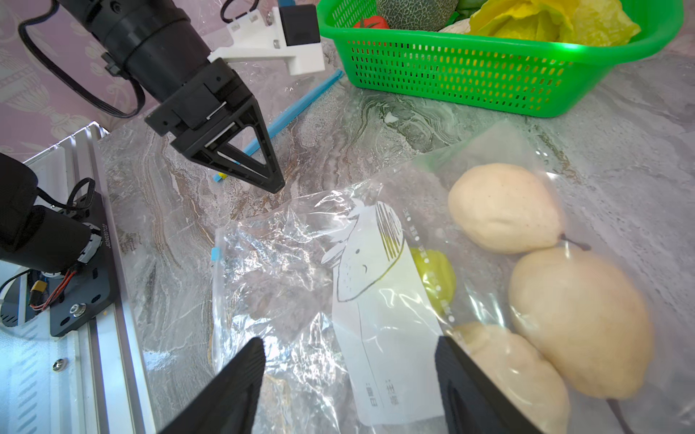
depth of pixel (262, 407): 21.1cm
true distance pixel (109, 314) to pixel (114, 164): 25.9cm
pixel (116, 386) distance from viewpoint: 24.0cm
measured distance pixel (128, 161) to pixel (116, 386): 32.7cm
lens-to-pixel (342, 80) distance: 41.4cm
